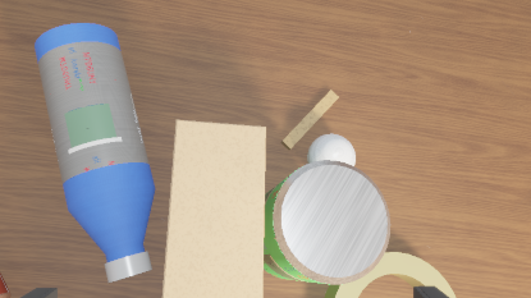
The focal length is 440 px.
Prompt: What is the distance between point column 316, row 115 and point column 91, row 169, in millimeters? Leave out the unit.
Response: 195

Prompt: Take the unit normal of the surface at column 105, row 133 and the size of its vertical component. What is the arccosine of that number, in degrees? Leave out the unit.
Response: 14

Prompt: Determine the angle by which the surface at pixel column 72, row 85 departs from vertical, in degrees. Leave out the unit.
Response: 77

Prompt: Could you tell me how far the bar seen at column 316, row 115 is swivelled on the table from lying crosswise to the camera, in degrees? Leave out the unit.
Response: 48

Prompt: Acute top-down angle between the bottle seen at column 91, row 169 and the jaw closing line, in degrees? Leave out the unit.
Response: 73

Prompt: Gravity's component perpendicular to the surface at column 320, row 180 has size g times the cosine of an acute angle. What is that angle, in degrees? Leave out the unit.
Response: 0

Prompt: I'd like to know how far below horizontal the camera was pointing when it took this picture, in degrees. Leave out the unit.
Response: 71

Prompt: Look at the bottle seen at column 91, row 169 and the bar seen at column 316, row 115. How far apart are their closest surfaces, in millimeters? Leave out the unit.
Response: 114

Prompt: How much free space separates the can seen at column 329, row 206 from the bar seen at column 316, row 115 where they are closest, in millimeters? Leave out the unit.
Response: 33

